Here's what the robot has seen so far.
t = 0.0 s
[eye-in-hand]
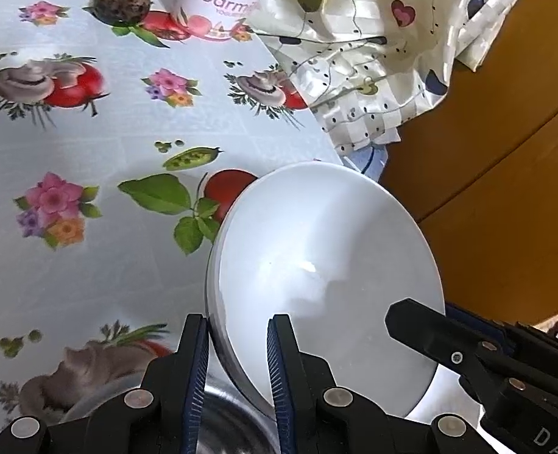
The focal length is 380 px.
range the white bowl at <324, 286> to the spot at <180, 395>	110 mm
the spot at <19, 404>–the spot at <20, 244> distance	96 mm
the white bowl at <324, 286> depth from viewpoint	179 mm
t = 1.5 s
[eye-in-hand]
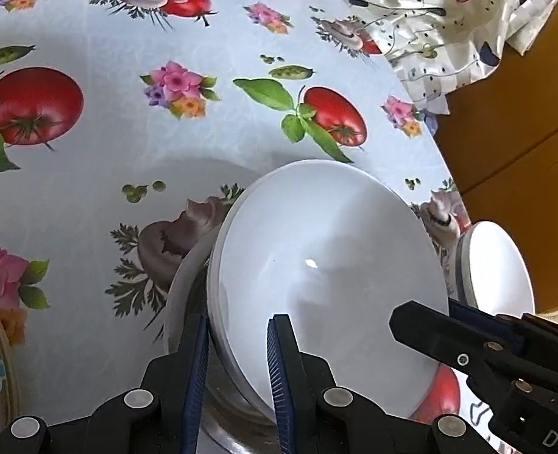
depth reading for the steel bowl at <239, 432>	141 mm
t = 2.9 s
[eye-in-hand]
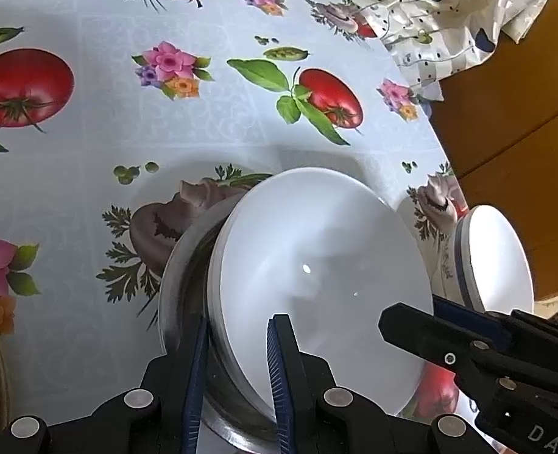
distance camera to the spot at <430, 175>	350 mm
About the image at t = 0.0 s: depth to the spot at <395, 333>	156 mm
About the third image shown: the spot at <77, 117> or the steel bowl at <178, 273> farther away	the spot at <77, 117>
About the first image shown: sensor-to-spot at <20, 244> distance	186 mm
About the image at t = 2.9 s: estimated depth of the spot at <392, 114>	358 mm
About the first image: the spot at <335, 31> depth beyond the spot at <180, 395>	465 mm
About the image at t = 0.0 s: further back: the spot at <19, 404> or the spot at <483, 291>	the spot at <483, 291>
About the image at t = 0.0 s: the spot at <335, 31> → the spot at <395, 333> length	530 mm
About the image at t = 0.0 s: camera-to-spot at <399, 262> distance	176 mm
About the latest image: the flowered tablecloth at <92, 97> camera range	198 mm
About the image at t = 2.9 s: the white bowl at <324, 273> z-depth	183 mm
